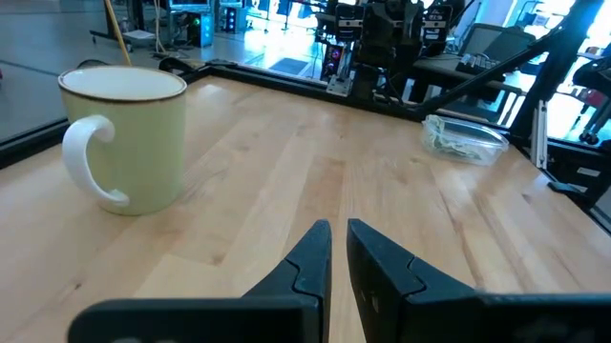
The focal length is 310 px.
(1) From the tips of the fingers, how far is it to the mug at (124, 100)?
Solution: approx. 21.1 centimeters
